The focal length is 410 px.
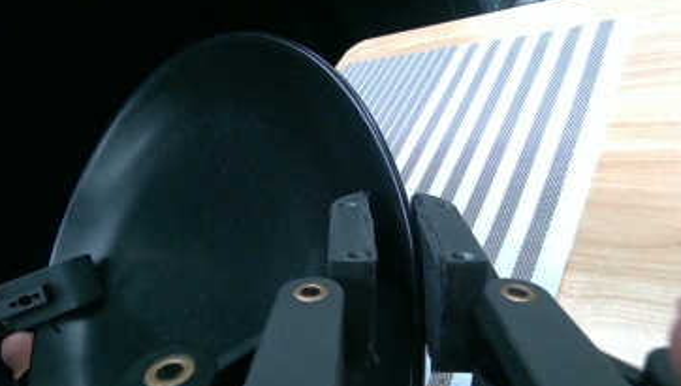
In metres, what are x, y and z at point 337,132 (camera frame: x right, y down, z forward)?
(-0.001, -0.019, 0.130)

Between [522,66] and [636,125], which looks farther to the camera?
[522,66]

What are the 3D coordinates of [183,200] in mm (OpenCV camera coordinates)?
(-75, 4, 198)

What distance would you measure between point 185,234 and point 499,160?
211mm

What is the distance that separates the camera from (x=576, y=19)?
0.34 meters

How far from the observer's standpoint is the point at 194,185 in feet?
0.64

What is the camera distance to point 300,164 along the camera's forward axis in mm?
154

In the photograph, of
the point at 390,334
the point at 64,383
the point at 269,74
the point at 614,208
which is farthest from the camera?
the point at 614,208

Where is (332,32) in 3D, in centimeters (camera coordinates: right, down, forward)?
(-2.9, -56.5, 146.0)

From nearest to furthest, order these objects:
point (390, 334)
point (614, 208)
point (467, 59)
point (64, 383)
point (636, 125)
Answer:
point (390, 334) → point (64, 383) → point (614, 208) → point (636, 125) → point (467, 59)

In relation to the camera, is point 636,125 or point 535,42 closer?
point 636,125

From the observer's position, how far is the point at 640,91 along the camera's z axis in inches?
10.27

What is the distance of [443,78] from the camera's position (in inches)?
15.22

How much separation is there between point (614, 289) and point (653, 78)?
0.16 metres

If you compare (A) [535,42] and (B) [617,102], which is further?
(A) [535,42]

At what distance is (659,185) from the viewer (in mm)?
216

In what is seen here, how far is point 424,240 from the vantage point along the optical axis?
0.280 feet

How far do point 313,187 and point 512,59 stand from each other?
0.925ft

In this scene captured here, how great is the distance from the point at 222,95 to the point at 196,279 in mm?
83

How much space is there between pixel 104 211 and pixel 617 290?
264 millimetres

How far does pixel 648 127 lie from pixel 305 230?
0.747 ft

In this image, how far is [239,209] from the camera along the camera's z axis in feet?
0.58

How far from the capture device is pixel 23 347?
212 millimetres
